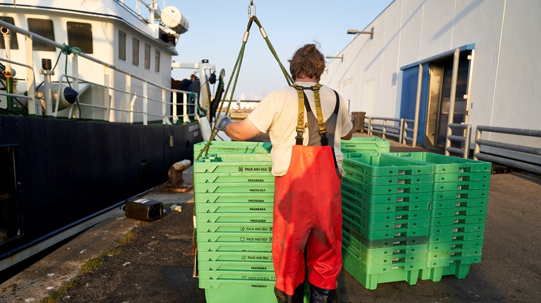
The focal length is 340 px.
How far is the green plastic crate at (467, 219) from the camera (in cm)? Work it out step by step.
Endpoints: (453, 220), (485, 218)
True span ≈ 31.9 cm
Span in pixels = sqrt((485 - 453)^2 + (220 - 218)^2) = 32 px
Distance from the camera = focal length * true span / span in pixels = 340 * 31.9 / 32 = 338.9 cm
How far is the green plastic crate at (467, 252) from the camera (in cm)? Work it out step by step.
Endpoints: (449, 252), (482, 251)
True span ≈ 31.9 cm
Span in pixels = sqrt((482 - 449)^2 + (252 - 251)^2) = 33 px
Distance from the camera = focal length * true span / span in pixels = 340 * 31.9 / 33 = 328.7 cm
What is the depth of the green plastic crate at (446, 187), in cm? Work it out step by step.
Endpoints: (433, 187), (461, 186)
True span ≈ 27.0 cm
Span in pixels = sqrt((461 - 433)^2 + (187 - 186)^2) = 28 px
Distance from the camera = focal length * true span / span in pixels = 340 * 27.0 / 28 = 327.9 cm
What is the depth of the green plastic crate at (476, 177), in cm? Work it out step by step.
Endpoints: (457, 177), (490, 176)
True span ≈ 31.9 cm
Span in pixels = sqrt((490 - 457)^2 + (177 - 176)^2) = 33 px
Distance from the camera = focal length * true span / span in pixels = 340 * 31.9 / 33 = 328.7 cm
